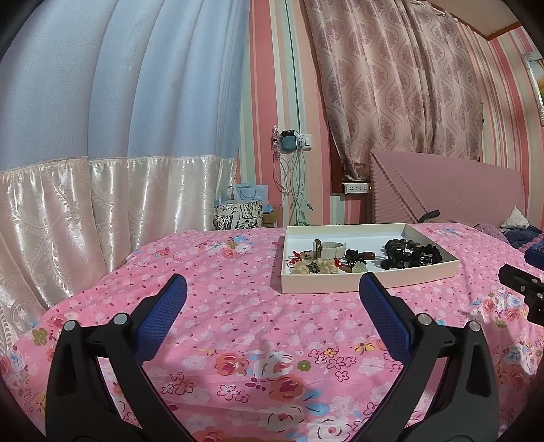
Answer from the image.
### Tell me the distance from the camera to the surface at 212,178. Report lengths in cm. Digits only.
71.0

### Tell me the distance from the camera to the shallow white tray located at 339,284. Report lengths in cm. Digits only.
28.9

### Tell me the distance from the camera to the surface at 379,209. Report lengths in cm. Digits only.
107.0

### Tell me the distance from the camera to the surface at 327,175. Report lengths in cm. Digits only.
119.7

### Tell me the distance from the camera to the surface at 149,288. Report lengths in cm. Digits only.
28.1

